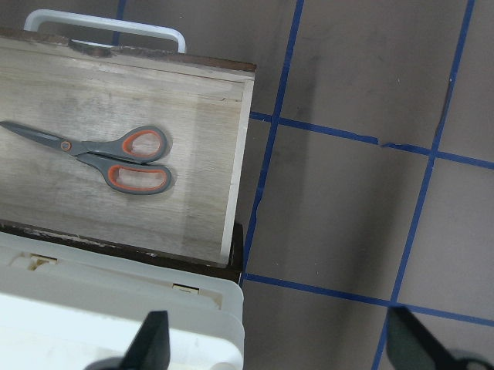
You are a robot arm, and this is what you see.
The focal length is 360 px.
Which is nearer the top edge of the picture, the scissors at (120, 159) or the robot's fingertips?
the scissors at (120, 159)
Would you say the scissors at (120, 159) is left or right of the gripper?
left
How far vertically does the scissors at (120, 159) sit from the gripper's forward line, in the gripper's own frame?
64 mm up
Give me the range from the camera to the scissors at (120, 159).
408 mm
